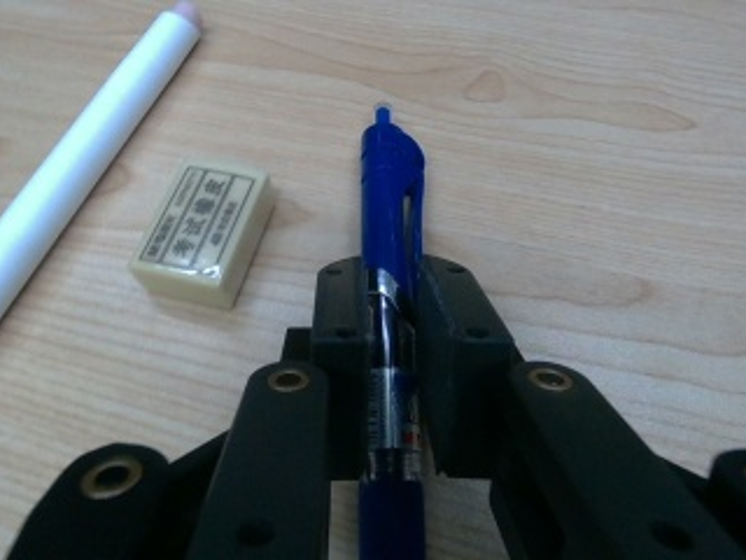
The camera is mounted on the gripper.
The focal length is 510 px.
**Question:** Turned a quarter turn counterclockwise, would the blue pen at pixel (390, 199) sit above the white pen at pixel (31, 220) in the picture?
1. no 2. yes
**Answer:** 2

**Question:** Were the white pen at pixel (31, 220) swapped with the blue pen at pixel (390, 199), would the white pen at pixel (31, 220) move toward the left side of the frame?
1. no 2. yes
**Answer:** 1

